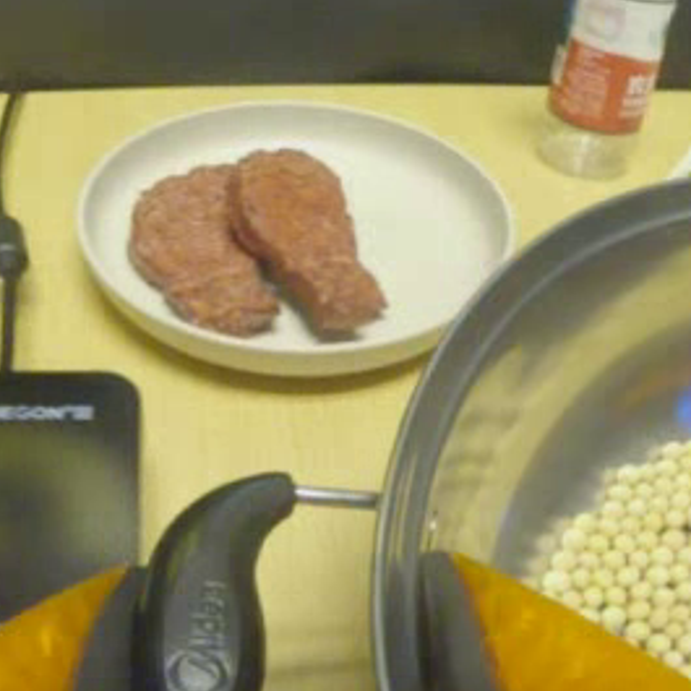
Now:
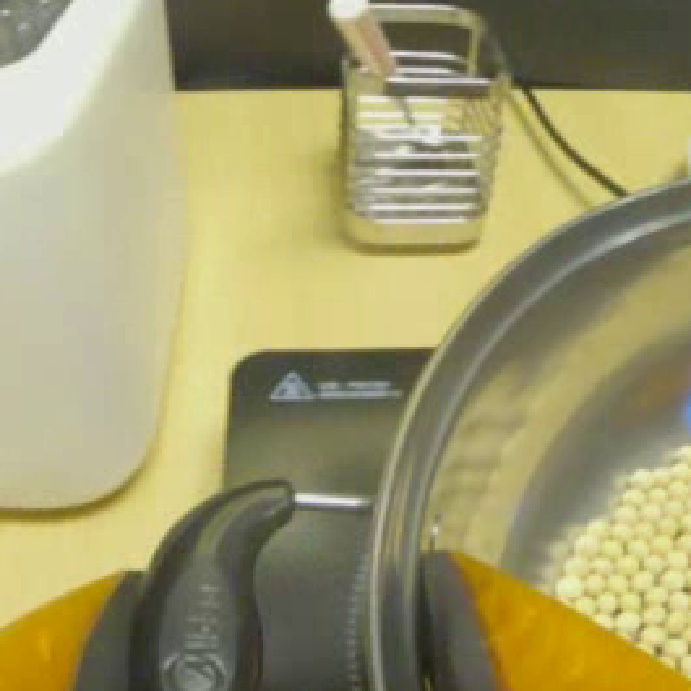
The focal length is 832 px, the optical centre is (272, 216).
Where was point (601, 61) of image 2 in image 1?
[117, 59]
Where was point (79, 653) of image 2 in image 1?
on the gripper
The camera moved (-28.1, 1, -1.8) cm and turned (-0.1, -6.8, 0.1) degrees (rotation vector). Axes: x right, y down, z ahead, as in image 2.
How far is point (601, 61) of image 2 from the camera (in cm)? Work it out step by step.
Match in image 1: (117, 59)
Lens distortion: too large to triangulate
Estimated depth ≈ 56.9 cm
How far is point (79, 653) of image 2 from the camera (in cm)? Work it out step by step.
Match in image 1: it moves with the camera, so can't triangulate
Estimated depth ≈ 10.9 cm
